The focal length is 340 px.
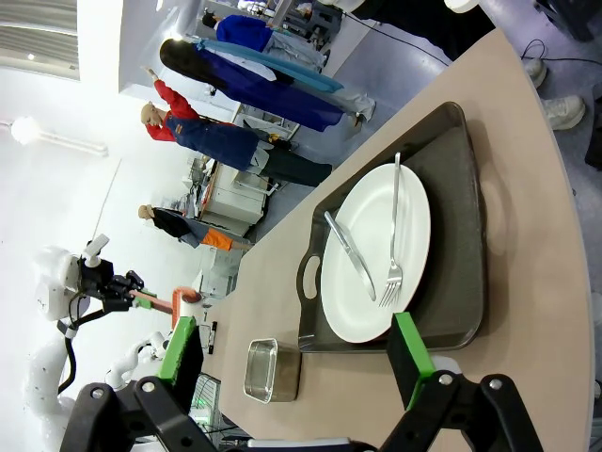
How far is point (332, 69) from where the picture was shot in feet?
10.965

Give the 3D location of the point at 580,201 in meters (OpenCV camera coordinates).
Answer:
(0.911, -0.102, 0.846)

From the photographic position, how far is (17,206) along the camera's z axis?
3.889 metres

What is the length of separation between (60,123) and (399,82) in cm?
501.7

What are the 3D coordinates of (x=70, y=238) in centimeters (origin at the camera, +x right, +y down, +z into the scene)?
(-348.2, 9.6, 430.9)

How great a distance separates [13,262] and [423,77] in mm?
5498

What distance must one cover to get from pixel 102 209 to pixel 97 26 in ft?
9.568

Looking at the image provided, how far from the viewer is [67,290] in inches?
24.17

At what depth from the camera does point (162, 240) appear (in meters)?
5.084

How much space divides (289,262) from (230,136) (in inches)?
67.19

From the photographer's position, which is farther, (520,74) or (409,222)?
(409,222)

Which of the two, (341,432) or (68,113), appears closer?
(341,432)

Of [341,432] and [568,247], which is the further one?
[341,432]

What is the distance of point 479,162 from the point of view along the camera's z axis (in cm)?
34.9

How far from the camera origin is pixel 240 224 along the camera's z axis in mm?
4662

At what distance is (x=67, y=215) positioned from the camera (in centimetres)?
434.0

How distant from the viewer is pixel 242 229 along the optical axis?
4.697 metres

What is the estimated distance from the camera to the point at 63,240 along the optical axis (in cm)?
424.4

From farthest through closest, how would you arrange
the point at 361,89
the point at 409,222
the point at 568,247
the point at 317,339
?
the point at 361,89
the point at 317,339
the point at 409,222
the point at 568,247

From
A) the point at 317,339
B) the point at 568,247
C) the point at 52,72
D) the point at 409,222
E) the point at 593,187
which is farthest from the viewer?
the point at 52,72

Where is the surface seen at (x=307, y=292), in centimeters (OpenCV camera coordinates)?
(1.0, 11.6, 65.2)

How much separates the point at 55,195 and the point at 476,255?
5.636m

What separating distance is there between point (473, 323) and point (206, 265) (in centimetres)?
534.3
